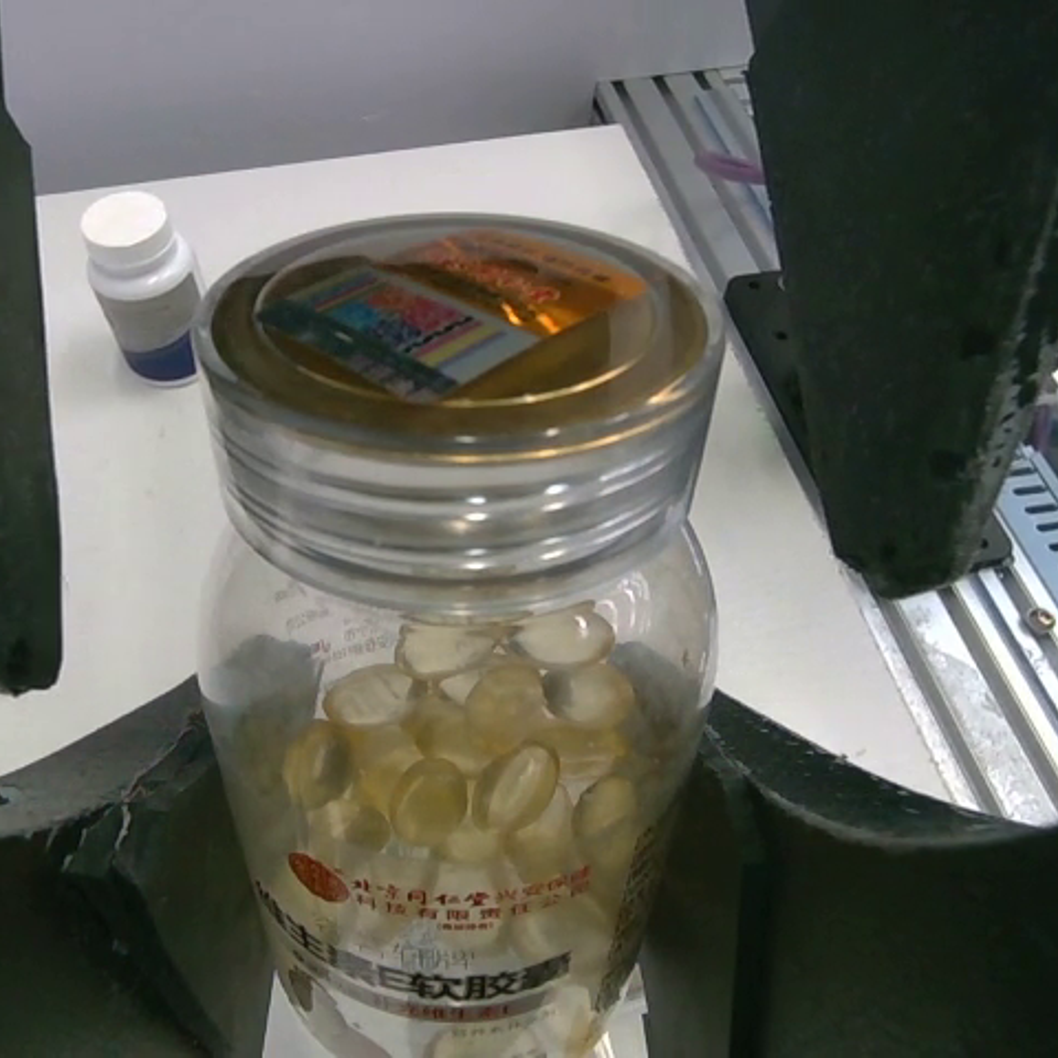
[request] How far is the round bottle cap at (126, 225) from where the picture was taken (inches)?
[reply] 15.2
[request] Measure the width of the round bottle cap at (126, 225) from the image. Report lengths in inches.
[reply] 1.5
